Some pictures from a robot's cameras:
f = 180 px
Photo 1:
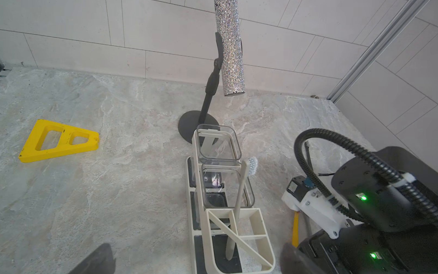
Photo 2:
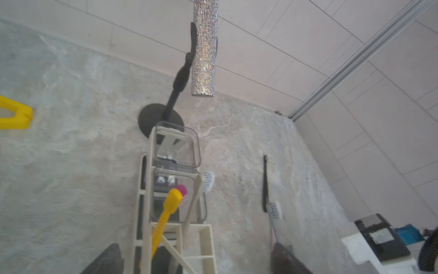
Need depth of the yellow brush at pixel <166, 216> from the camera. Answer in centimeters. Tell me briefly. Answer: It's roughly 17.0 cm from the lens.
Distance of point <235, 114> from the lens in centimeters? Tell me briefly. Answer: It's roughly 63.2 cm from the lens.
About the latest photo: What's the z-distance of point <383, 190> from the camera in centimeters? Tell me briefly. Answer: I'd say 61.7 cm.
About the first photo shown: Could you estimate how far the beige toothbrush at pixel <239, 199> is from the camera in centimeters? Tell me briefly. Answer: It's roughly 24.4 cm from the lens.
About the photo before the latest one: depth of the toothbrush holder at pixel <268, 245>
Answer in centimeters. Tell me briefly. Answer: It's roughly 23.2 cm from the lens.
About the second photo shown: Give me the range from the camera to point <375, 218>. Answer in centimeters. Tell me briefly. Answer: That's 22.2 cm.
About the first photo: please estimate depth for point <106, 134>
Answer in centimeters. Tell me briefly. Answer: Point <106, 134> sits about 38.2 cm away.
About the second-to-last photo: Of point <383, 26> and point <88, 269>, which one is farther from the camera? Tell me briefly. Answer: Point <383, 26>, it's more distant.
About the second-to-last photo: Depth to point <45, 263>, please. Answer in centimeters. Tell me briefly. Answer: It's roughly 22.1 cm from the lens.
